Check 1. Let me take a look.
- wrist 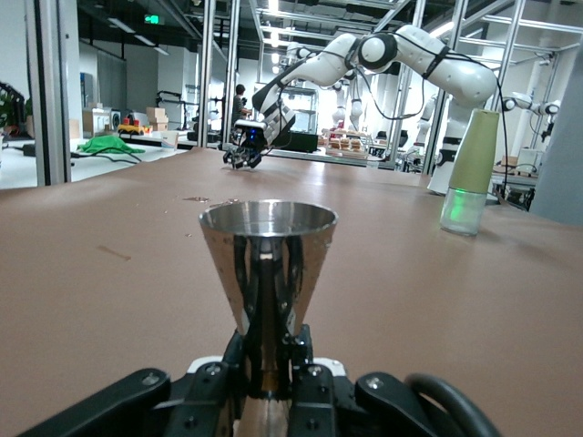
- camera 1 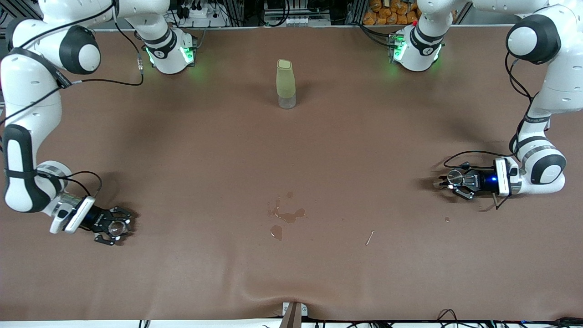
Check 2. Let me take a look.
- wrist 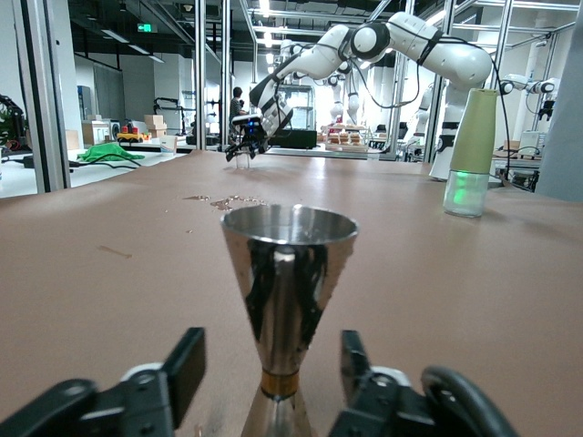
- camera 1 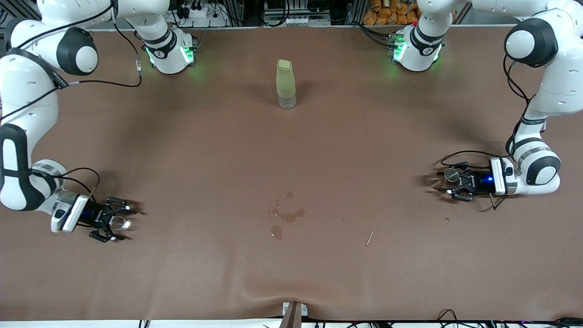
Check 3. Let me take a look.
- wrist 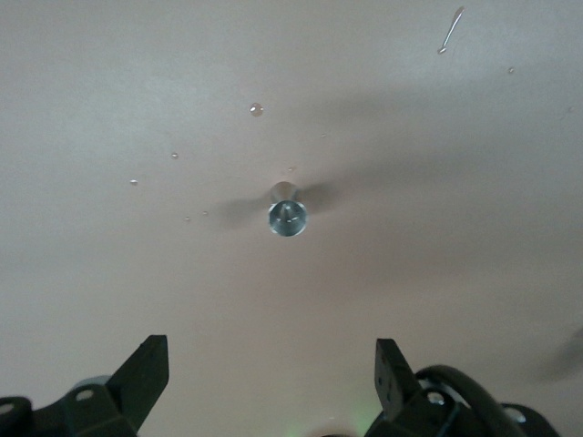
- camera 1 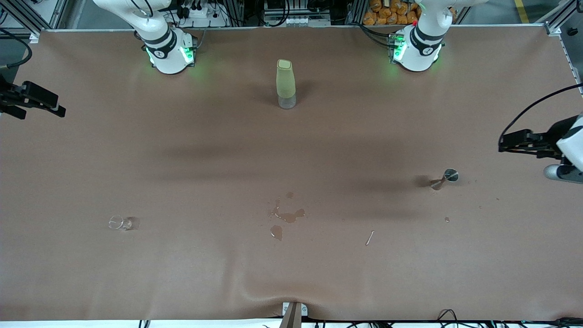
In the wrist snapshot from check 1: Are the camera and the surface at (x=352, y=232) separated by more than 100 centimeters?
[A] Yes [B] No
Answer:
B
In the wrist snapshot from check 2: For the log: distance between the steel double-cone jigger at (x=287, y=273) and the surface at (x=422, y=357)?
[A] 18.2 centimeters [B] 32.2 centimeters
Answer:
A
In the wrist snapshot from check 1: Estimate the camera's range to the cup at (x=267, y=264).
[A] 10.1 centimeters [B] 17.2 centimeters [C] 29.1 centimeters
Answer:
A
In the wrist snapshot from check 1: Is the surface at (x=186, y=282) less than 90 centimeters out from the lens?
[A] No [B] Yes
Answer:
B
